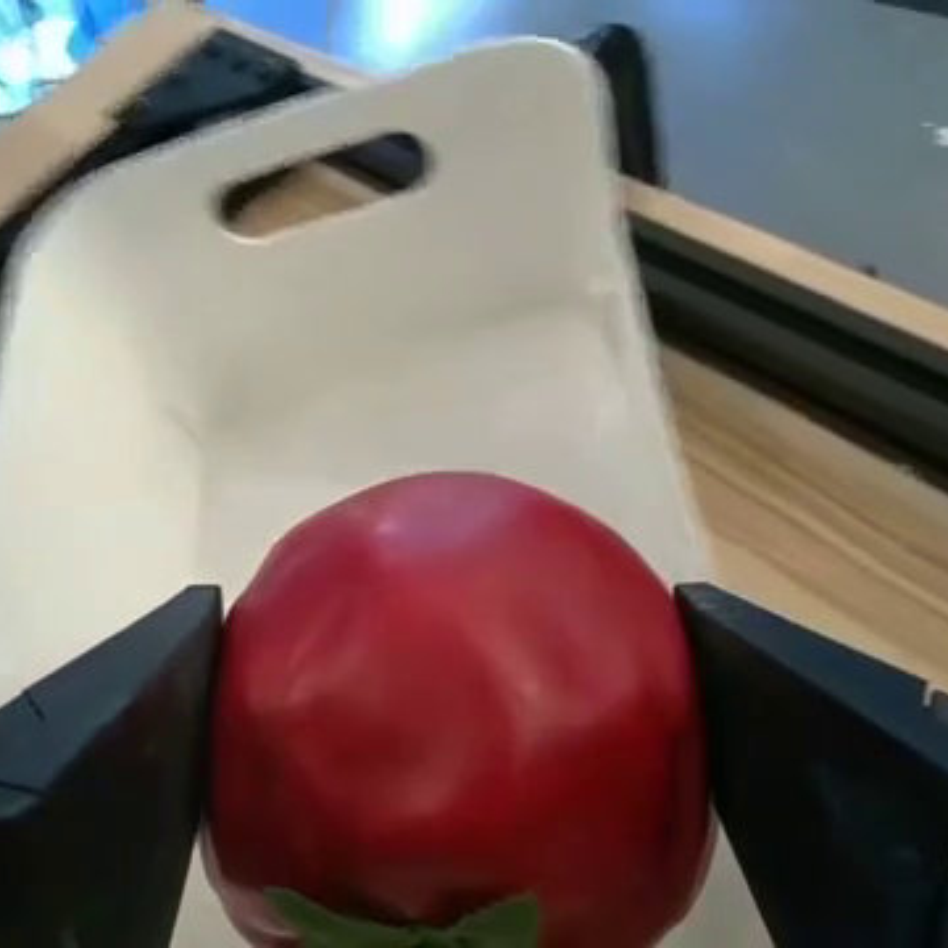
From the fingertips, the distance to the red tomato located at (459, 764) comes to 31 mm.
